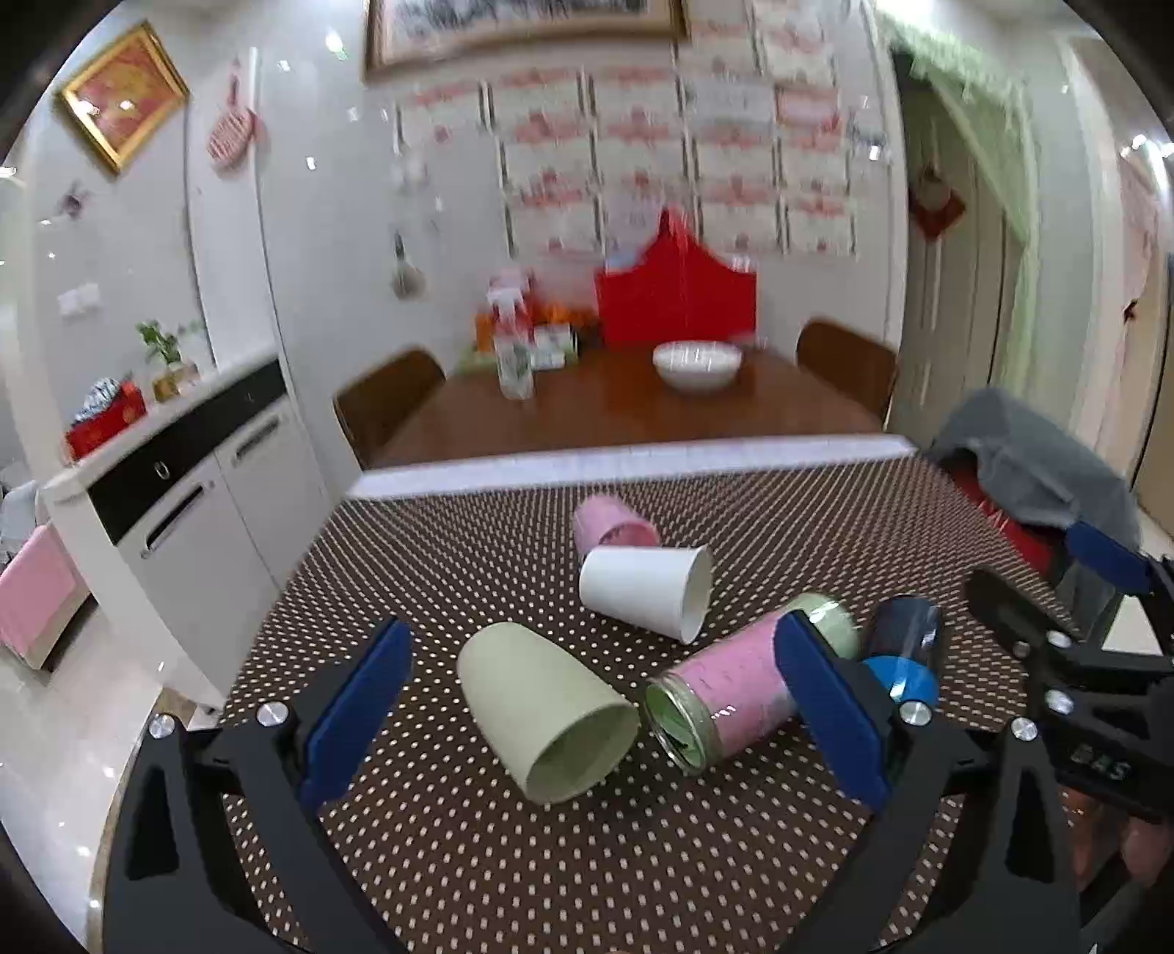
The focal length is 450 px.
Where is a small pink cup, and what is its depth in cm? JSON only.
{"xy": [605, 518], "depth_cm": 39.3}
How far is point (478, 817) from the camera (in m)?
0.224
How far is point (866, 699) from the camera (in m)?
0.071
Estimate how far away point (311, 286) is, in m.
1.157
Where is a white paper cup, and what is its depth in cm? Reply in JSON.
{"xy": [654, 588], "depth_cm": 31.6}
